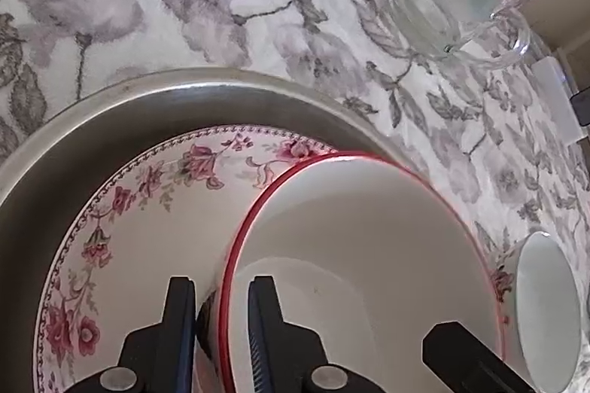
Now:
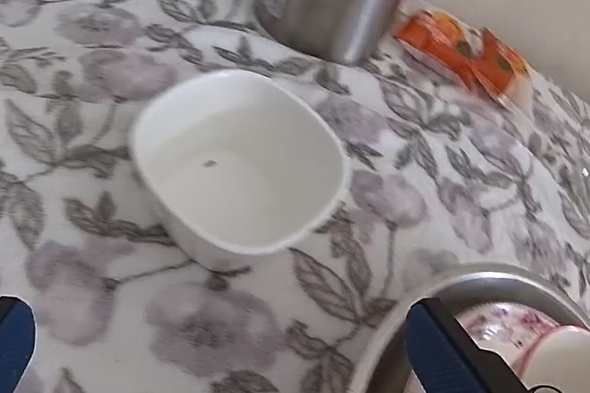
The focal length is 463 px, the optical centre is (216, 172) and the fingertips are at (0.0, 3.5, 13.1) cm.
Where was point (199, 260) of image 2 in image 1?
out of view
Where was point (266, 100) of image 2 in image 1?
out of view
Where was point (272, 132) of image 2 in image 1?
out of view
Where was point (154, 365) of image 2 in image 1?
out of view
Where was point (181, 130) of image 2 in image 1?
out of view
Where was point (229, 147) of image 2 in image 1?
out of view
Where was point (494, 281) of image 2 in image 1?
[225, 92]
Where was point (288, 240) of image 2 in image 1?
out of view
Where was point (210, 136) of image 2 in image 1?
out of view
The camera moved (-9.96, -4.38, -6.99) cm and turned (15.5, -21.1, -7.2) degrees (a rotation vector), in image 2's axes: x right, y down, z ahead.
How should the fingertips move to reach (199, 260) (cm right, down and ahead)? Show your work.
Same point in image 1: out of view, so can't triangulate
Depth by eye ≈ 26.4 cm
Right of the camera = (x − centre x) × depth ÷ focal length = (199 − 216) × 26.4 ÷ 463 = -1.0 cm
Down from the camera = (y − centre y) × depth ÷ focal length = (260 − 172) × 26.4 ÷ 463 = 5.0 cm
Offset = (right, down, depth) − fingertips = (-1.0, 5.0, 26.4) − (0.0, 3.5, 13.1) = (-1.0, 1.5, 13.3) cm
If I closed now, would that point be between the fingertips? no
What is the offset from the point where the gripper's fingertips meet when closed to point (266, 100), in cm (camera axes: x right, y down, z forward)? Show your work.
Same point in image 1: out of view, so can't triangulate
Depth by eye ≈ 28.4 cm
Right of the camera = (x − centre x) × depth ÷ focal length = (266 − 216) × 28.4 ÷ 463 = 3.1 cm
Down from the camera = (y − centre y) × depth ÷ focal length = (100 − 172) × 28.4 ÷ 463 = -4.4 cm
Offset = (right, down, depth) − fingertips = (3.1, -4.4, 28.4) − (0.0, 3.5, 13.1) = (3.1, -7.9, 15.3) cm
If I closed now, would that point be between the fingertips? no
